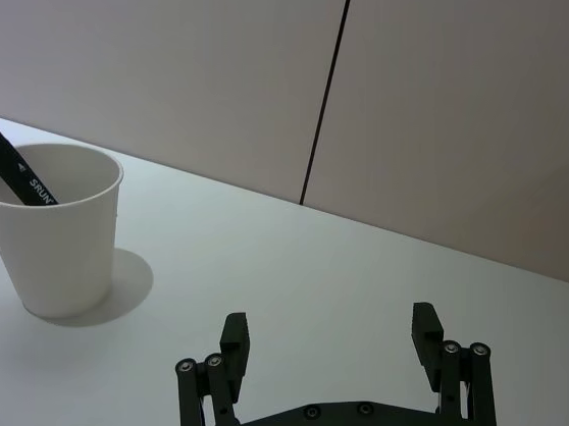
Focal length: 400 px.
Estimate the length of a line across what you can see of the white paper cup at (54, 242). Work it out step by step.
True size: about 13.1 cm
Opposite edges: (46, 317), (65, 143)
Apparent size = sqrt((65 - 46)^2 + (317 - 143)^2) = 175 px
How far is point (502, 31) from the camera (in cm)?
36.9
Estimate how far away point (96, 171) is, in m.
0.308
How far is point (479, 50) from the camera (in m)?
0.381
